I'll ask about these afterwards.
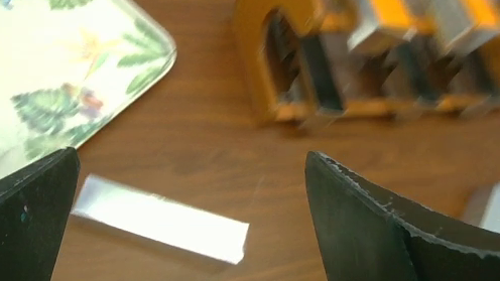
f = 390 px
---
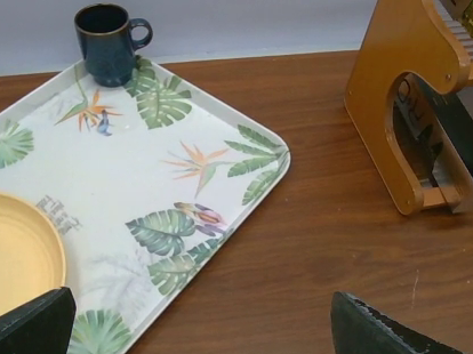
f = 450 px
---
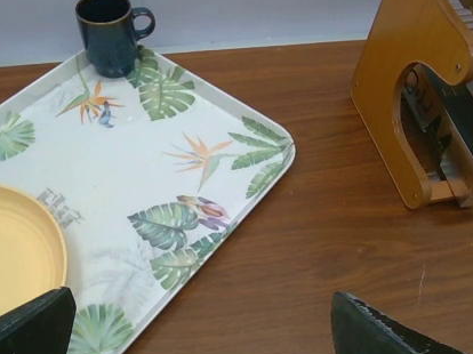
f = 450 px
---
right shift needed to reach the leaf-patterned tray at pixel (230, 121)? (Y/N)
Y.
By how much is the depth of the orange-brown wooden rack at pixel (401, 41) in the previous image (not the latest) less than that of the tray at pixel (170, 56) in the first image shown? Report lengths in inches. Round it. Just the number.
3
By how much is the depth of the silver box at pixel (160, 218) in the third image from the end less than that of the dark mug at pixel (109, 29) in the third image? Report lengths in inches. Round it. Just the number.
5
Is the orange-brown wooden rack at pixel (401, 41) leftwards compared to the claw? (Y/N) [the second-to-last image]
N.
